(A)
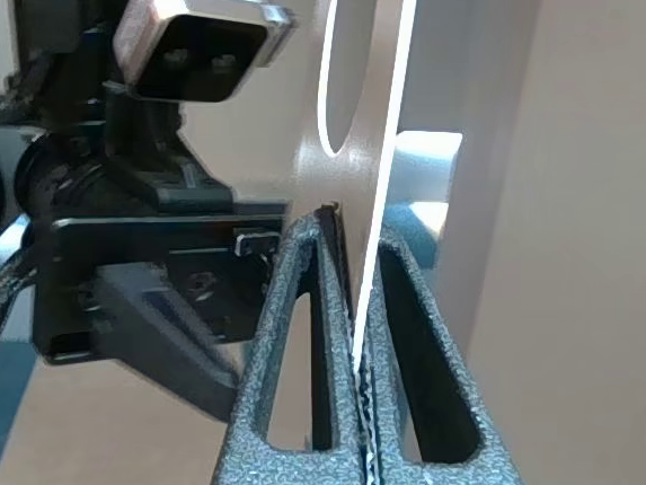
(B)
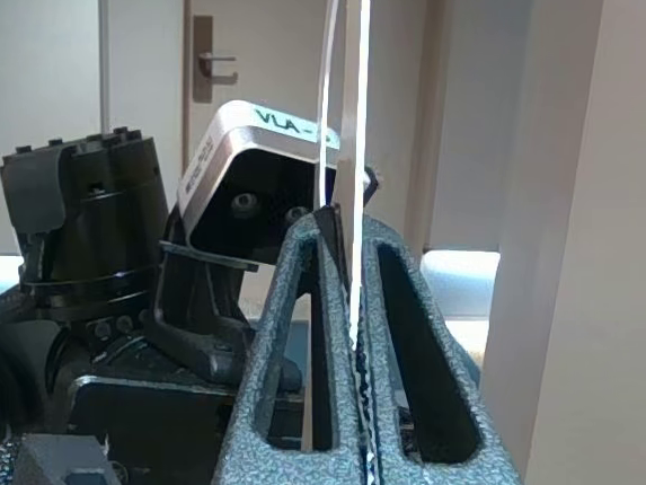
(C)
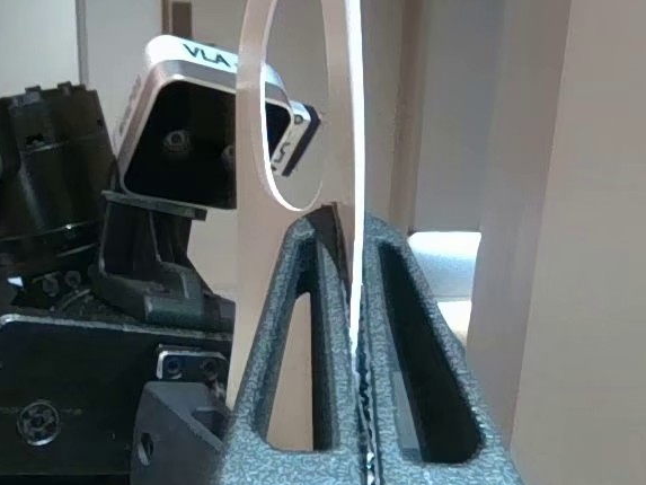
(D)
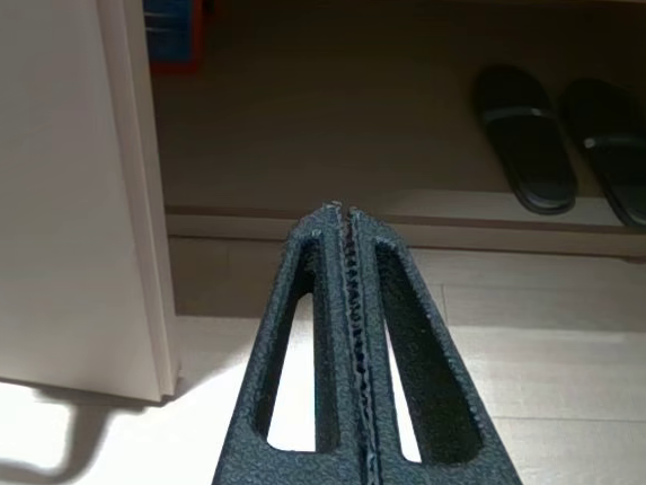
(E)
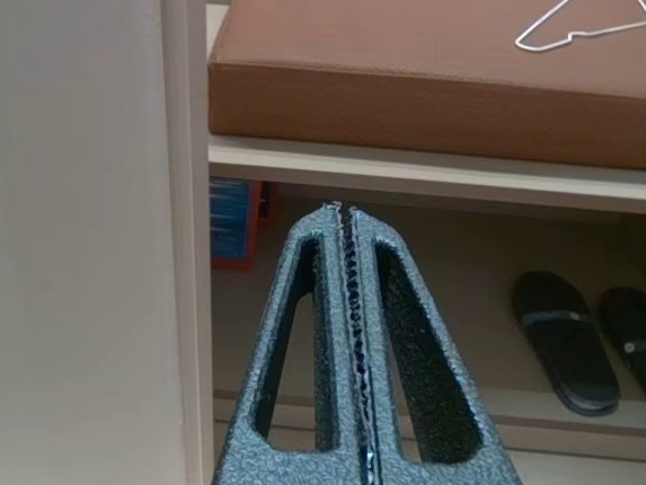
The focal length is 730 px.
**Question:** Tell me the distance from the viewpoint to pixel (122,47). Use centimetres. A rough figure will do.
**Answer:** approximately 44 cm

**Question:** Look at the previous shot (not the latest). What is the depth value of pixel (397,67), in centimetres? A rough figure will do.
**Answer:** approximately 117 cm

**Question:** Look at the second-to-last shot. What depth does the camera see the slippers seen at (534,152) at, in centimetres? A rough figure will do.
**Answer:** approximately 105 cm

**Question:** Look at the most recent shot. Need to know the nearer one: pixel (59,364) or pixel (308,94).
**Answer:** pixel (59,364)

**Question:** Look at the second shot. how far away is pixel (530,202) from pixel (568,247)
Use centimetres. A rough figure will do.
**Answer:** approximately 13 cm

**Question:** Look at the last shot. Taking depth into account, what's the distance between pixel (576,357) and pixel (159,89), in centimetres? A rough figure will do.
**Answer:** approximately 81 cm

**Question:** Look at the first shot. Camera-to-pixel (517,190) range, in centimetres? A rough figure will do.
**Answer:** approximately 76 cm

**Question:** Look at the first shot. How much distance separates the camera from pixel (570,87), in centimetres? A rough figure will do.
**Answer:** approximately 64 cm

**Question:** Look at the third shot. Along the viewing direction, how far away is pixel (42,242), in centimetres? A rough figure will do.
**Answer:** approximately 23 cm

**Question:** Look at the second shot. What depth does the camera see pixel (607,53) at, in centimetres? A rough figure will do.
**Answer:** approximately 70 cm

